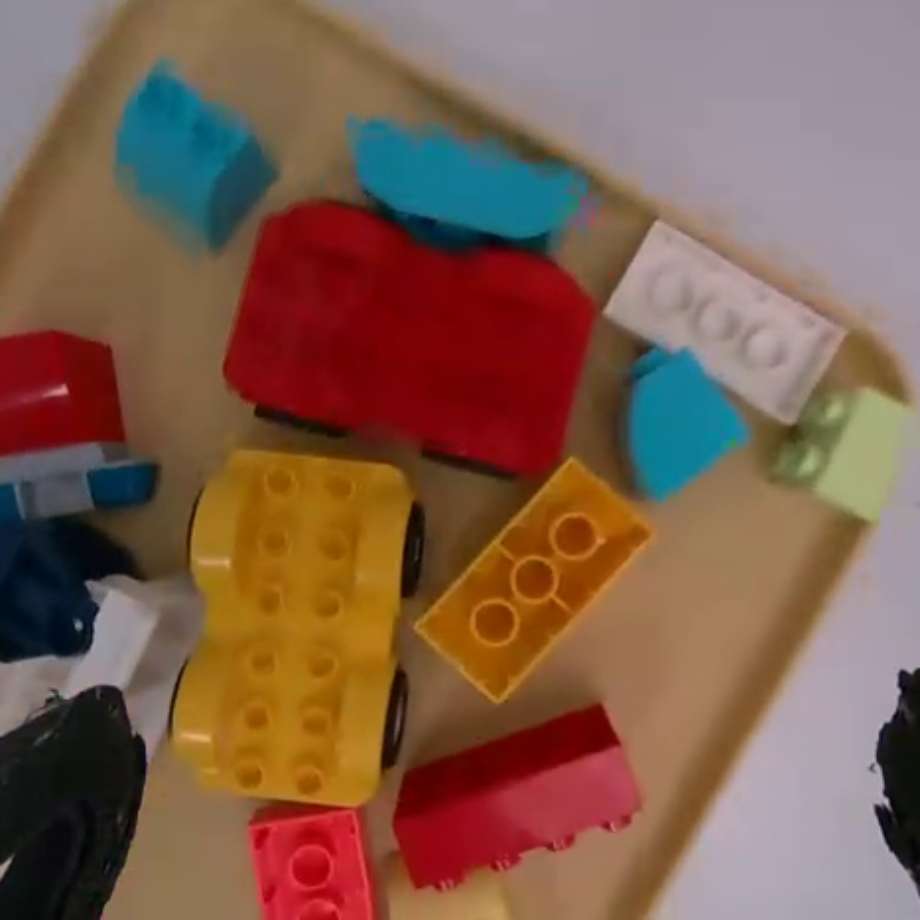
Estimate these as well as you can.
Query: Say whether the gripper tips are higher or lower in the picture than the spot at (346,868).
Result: higher
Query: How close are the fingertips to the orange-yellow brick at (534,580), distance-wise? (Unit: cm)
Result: 12.0
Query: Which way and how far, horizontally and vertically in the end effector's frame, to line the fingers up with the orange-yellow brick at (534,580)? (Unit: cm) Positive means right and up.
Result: 0.9, -5.3
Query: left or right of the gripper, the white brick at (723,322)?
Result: right
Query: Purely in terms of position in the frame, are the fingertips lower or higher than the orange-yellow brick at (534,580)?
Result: lower
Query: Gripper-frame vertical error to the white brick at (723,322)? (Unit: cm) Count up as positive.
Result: 0.8
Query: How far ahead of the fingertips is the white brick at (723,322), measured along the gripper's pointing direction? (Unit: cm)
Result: 15.1
